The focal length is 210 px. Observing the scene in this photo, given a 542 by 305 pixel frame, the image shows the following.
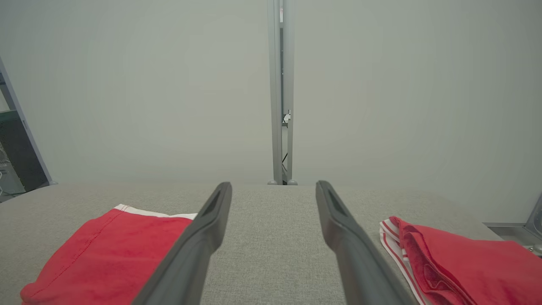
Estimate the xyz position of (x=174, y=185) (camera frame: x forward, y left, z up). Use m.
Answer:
(0.509, 0.235, -0.084)

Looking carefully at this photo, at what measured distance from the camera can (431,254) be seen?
216 mm

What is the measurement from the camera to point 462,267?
0.203 metres

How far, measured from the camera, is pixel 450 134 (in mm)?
660

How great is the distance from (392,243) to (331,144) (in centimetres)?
47.1

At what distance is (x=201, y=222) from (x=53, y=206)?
0.585 meters

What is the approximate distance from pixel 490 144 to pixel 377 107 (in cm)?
39.3

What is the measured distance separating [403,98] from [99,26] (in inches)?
39.01

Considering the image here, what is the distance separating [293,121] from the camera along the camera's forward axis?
2.360 ft

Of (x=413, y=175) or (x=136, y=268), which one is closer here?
(x=136, y=268)

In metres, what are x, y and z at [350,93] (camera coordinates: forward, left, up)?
(0.667, -0.258, 0.185)

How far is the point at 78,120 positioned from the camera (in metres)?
0.742

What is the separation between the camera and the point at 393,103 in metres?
0.658

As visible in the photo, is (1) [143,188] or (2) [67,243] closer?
(2) [67,243]

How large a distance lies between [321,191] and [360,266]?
3.8 centimetres

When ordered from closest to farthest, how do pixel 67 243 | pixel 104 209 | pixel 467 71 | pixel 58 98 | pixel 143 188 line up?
1. pixel 67 243
2. pixel 104 209
3. pixel 143 188
4. pixel 467 71
5. pixel 58 98

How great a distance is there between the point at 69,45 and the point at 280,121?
0.744m

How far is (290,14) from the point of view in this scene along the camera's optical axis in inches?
24.47

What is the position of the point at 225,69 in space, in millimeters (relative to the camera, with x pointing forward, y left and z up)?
(674, 144, 264)

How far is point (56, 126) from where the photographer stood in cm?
75.0

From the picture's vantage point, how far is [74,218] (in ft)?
1.259

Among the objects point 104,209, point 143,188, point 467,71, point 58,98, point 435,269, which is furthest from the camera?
point 58,98

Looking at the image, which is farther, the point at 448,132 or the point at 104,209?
the point at 448,132
